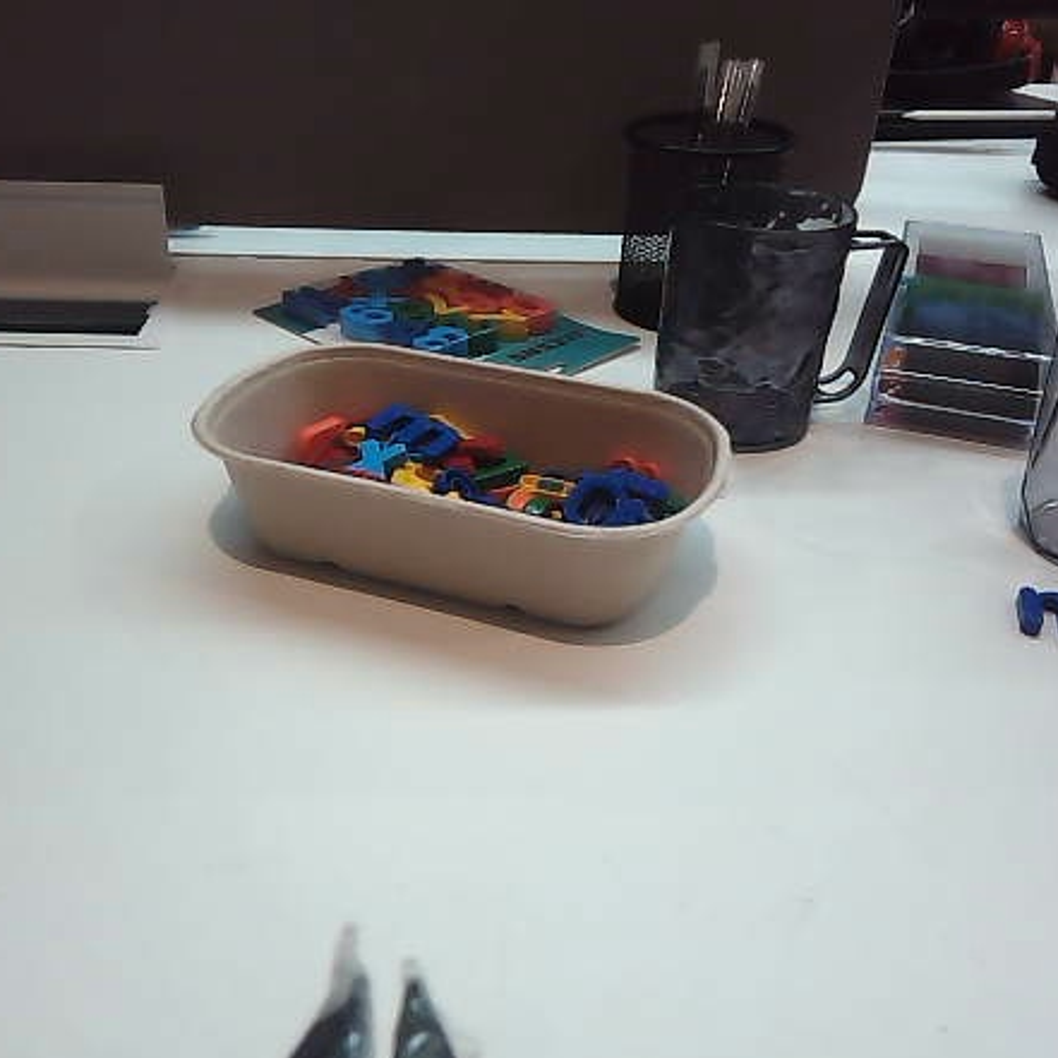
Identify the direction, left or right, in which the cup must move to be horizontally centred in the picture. left
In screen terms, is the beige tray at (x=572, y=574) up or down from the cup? down
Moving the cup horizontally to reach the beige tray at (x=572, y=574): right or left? left
